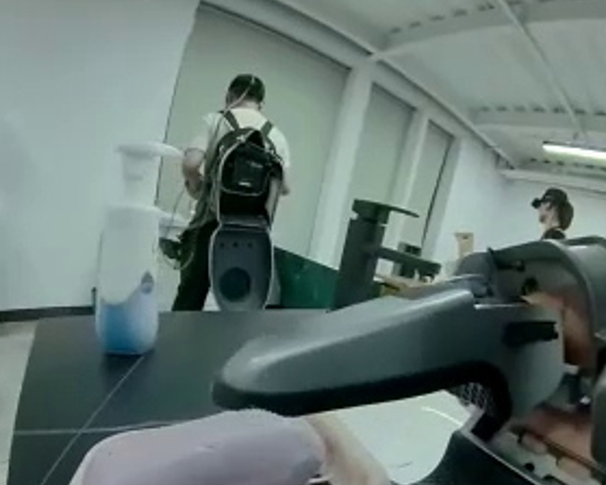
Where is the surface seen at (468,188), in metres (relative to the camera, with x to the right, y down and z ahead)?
(2.339, -0.907, 4.571)

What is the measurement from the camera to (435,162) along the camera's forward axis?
174.76 inches

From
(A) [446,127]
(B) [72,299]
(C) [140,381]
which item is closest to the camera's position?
(C) [140,381]

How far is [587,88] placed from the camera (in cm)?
251.1

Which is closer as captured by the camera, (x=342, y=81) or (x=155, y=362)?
(x=155, y=362)

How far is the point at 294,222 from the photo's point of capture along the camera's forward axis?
351.5 centimetres

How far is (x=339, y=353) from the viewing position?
0.079 meters

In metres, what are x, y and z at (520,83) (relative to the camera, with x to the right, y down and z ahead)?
(2.145, -1.847, 3.093)

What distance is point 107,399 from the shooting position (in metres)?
0.199

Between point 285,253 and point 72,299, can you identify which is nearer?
point 72,299

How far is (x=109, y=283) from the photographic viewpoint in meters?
0.244

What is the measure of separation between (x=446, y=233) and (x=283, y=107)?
2.770 meters

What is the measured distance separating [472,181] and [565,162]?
4.708 ft

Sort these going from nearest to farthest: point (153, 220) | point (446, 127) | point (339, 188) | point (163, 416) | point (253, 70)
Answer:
point (163, 416) → point (153, 220) → point (253, 70) → point (339, 188) → point (446, 127)

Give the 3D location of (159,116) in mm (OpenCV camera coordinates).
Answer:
(-1123, -1027, 2664)

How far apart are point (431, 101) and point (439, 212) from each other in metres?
1.464

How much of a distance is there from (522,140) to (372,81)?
2.306 meters

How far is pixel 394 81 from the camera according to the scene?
3.671 meters

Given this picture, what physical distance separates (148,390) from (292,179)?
10.782ft

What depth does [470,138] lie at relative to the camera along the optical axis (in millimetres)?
4415

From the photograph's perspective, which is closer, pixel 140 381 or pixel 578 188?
pixel 140 381

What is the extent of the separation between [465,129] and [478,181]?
2.730ft

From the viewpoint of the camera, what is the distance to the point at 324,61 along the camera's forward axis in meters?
3.386
